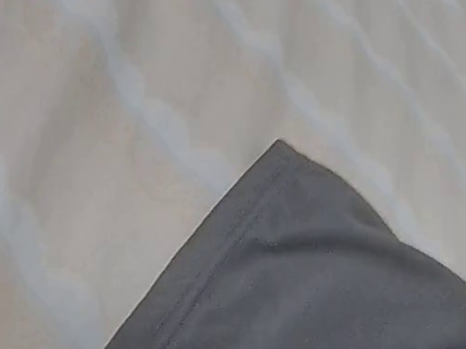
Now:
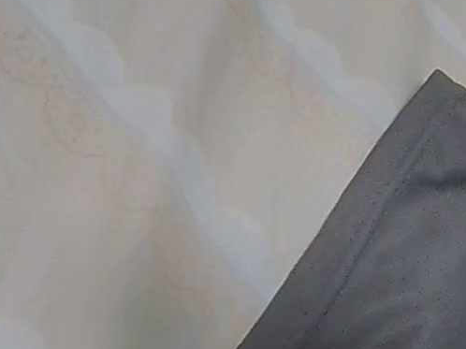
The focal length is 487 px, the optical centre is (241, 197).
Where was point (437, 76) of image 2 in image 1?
[279, 145]
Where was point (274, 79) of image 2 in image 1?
[116, 146]
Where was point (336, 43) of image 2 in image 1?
[184, 112]
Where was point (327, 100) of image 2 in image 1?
[168, 167]
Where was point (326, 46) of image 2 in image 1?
[173, 115]
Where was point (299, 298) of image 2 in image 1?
out of view
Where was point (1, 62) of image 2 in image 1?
out of view
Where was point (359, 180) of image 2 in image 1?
[192, 244]
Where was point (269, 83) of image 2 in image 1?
[110, 150]
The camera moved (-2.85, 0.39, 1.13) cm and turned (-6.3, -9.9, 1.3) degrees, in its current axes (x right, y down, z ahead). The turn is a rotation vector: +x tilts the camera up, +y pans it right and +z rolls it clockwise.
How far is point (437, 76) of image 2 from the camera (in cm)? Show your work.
Match in image 1: (279, 145)
Lens distortion: too large to triangulate
Depth ≈ 19.0 cm
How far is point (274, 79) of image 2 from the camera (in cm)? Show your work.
Match in image 1: (116, 146)
Lens distortion: small
With the camera's turn undone = (116, 146) rotated by (6.3, 9.9, -1.3) degrees = (200, 95)
Disparity in x = 200 - 274 = -74 px
Pixels from centre = 200 - 241 = -41 px
Depth = (focal length × move right - pixels from centre × move ahead) / disparity = (487 × (-2.85) - (-41) × 1.13) / (-74) = (-1387.95 - (-46.33)) / (-74) = -1341.62 / (-74) = 18.1 cm
